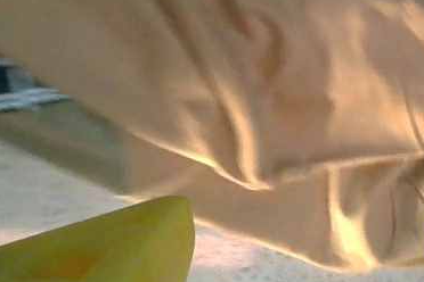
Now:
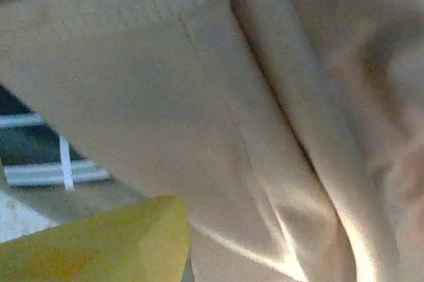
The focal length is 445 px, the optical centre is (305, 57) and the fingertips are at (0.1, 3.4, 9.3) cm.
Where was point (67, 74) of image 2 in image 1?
[25, 21]
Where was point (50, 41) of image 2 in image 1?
out of view
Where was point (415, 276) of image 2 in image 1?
[277, 146]
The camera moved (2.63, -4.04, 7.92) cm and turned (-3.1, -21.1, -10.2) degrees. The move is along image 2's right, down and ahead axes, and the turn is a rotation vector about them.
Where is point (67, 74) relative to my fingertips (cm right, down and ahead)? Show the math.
Same point in image 1: (25, 21)
Lens distortion: small
Corrected for the turn = (25, 21) rotated by (3.1, 21.1, 10.2) degrees = (227, -26)
Shift in x = 227 - 67 = 160 px
Pixels from centre = 227 - 305 = -78 px
Depth = (focal length * move right - pixels from centre * move ahead) / shift = (445 * 2.63 - (-78) * 7.92) / 160 = (1170.35 - (-617.76)) / 160 = 1788.11 / 160 = 11.2 cm
Right of the camera = (x - centre x) * depth / focal length = (67 - 305) * 11.2 / 445 = -6.0 cm
Down from the camera = (y - centre y) * depth / focal length = (74 - 57) * 11.2 / 445 = 0.4 cm
From the fingertips = (right, down, depth) - fingertips = (-6.0, 0.4, 11.2) - (0.1, 3.4, 9.3) = (-6.1, -3.0, 1.9) cm
Between the fingers? no
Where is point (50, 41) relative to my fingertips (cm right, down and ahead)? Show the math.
Same point in image 1: out of view, so can't triangulate
Depth by eye ~ 10.6 cm
Right of the camera = (x - centre x) * depth / focal length = (50 - 305) * 10.6 / 445 = -6.1 cm
Down from the camera = (y - centre y) * depth / focal length = (41 - 57) * 10.6 / 445 = -0.4 cm
From the fingertips = (right, down, depth) - fingertips = (-6.1, -0.4, 10.6) - (0.1, 3.4, 9.3) = (-6.2, -3.8, 1.3) cm
Between the fingers? no
